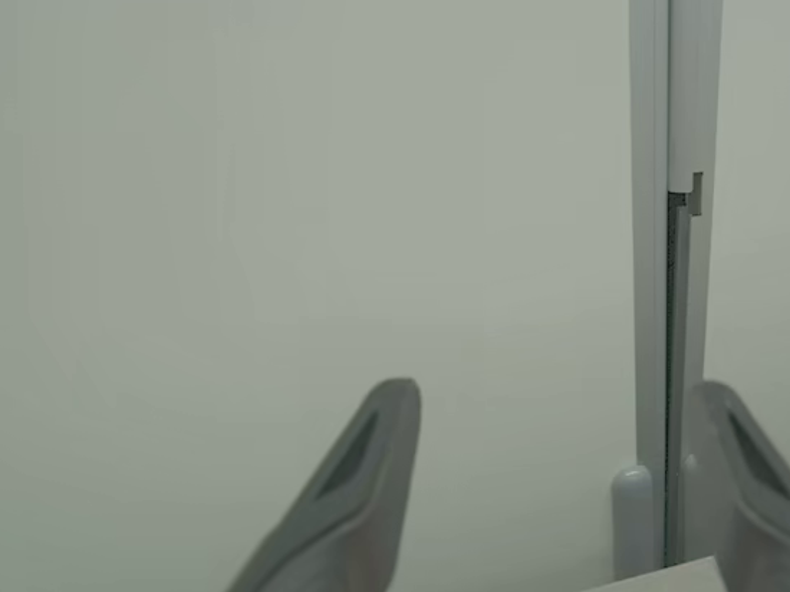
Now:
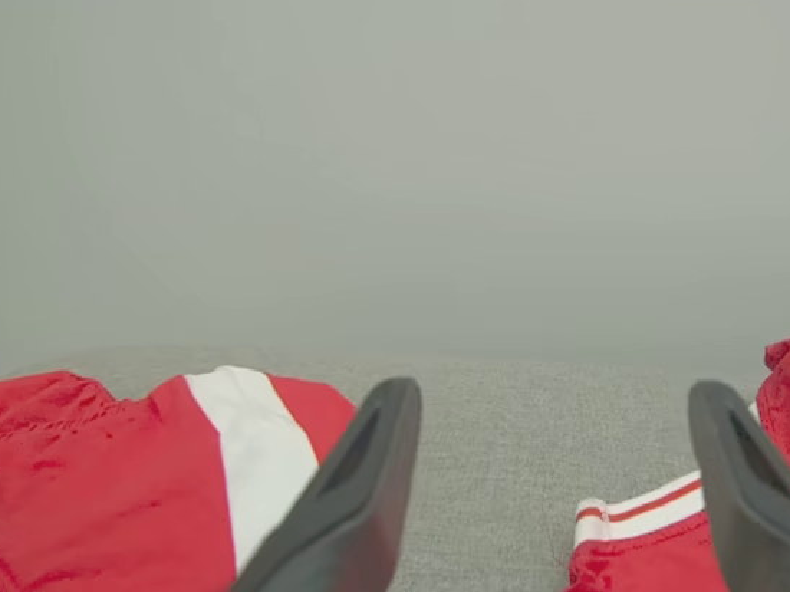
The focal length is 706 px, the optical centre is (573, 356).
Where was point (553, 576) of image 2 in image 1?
out of view
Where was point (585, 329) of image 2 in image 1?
hidden
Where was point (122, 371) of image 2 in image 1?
out of view
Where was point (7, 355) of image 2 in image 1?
out of view
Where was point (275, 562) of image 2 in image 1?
on the gripper
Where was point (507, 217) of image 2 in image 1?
[191, 429]
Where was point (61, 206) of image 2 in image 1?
out of view
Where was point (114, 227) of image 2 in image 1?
out of view
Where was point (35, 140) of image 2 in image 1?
out of view
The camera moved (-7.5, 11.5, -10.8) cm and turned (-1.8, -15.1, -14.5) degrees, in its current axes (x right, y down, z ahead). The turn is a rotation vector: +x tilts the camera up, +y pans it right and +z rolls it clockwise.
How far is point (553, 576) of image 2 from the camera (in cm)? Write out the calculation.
Same point in image 1: out of view, so can't triangulate
Depth ≈ 25.8 cm
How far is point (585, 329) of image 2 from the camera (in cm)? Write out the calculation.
Same point in image 1: hidden, so can't triangulate
Depth ≈ 71.4 cm
